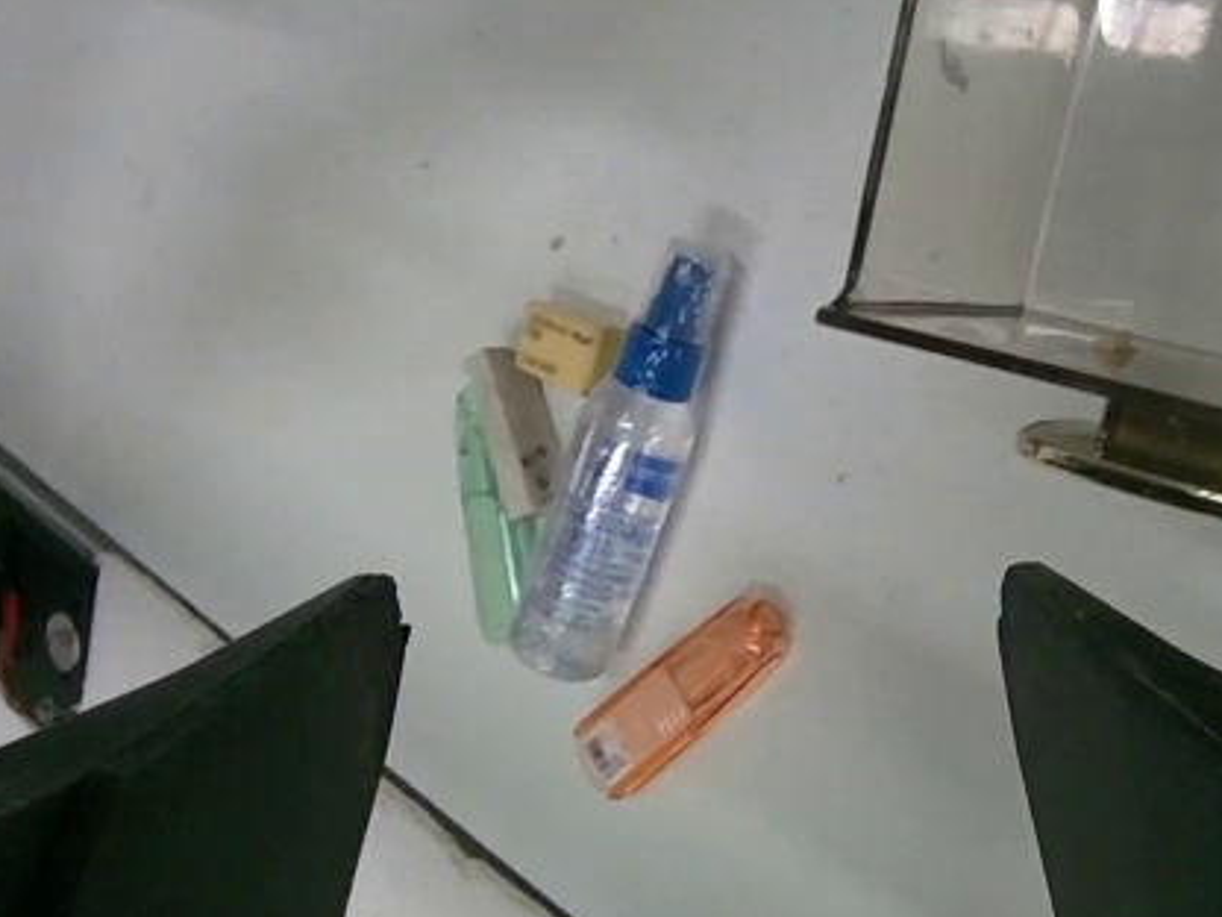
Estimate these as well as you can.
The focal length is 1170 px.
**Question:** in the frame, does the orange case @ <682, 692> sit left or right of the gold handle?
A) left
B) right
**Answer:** A)

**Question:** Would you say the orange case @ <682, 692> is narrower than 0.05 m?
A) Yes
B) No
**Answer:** A)

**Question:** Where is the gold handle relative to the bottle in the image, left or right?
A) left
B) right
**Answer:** B)

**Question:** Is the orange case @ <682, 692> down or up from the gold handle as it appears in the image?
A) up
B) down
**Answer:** B)

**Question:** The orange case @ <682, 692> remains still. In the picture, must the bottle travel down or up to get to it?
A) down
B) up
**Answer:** A)

